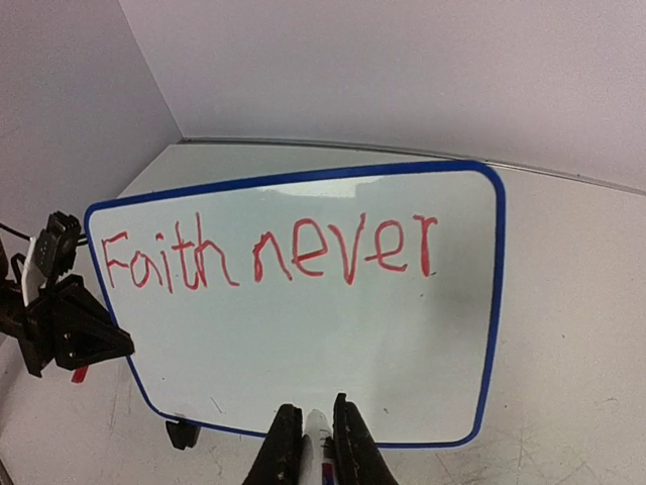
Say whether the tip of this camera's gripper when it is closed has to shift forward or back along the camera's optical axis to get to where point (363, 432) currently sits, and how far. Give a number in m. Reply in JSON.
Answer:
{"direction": "back", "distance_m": 0.018}

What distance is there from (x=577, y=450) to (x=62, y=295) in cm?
48.1

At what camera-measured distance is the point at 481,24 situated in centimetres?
34.4

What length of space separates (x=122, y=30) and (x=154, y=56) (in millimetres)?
101

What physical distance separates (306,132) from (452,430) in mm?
551

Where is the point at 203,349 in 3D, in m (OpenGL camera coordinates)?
(-0.084, -0.079, -0.246)

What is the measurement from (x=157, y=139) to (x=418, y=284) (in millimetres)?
762

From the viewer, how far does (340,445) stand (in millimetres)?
71

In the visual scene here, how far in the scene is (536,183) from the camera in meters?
0.412

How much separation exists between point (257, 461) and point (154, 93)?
84.3 centimetres

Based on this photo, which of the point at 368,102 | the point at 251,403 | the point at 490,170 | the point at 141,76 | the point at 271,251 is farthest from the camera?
the point at 141,76

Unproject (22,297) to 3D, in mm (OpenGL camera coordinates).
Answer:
(-281, -51, -251)

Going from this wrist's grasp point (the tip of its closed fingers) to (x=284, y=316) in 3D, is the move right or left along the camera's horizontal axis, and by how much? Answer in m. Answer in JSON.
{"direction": "left", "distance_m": 0.022}

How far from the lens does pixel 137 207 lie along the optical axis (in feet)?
0.728

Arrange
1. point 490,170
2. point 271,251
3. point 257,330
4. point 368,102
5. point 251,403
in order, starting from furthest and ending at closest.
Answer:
point 368,102 → point 251,403 → point 257,330 → point 271,251 → point 490,170

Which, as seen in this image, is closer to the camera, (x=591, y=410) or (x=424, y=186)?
(x=424, y=186)

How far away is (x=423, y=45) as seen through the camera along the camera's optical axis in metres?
0.406

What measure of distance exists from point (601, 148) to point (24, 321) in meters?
0.702

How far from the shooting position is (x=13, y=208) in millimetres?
468

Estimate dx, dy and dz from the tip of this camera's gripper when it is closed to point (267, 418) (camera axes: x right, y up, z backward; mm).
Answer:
(-40, -91, -163)

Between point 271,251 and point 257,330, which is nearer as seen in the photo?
point 271,251

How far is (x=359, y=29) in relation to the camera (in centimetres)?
42.9

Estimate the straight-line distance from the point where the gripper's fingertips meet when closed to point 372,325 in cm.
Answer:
11.8

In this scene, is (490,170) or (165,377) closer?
(490,170)

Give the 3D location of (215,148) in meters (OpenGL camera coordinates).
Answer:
(-0.207, 0.199, -0.685)

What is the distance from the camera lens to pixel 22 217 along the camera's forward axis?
19.22 inches

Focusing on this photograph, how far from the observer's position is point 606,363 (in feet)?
0.784
